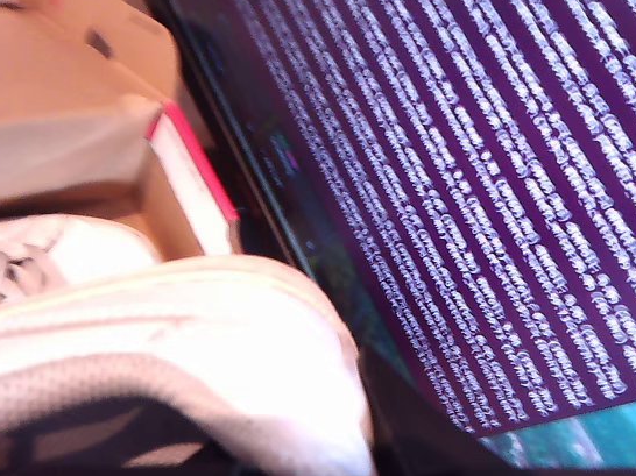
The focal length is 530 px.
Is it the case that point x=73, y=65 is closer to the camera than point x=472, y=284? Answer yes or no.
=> no
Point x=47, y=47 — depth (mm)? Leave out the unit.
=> 367
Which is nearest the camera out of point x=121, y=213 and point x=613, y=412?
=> point x=613, y=412
